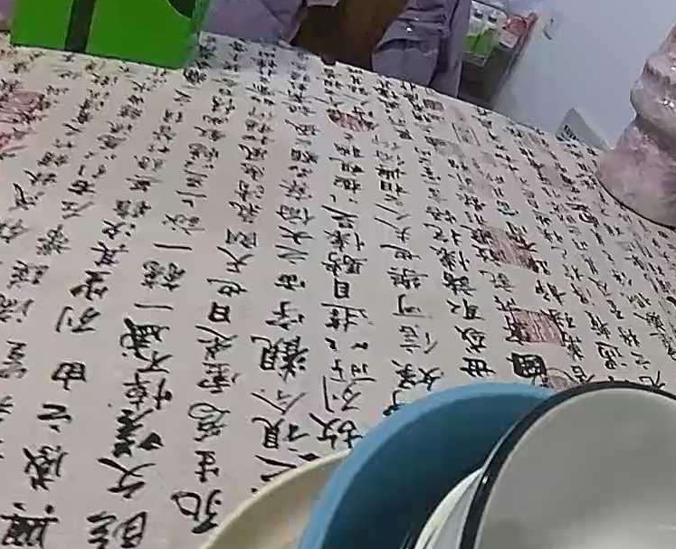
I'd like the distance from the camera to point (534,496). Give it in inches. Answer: 5.7 inches, roughly.
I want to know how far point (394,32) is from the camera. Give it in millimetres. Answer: Maybe 1211 millimetres.
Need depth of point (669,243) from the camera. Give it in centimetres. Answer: About 63.3 centimetres.
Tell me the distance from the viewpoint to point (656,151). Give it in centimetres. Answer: Somewhere near 63.9 centimetres.
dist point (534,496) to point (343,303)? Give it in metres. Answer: About 0.241 metres apart.
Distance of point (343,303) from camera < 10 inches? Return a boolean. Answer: false
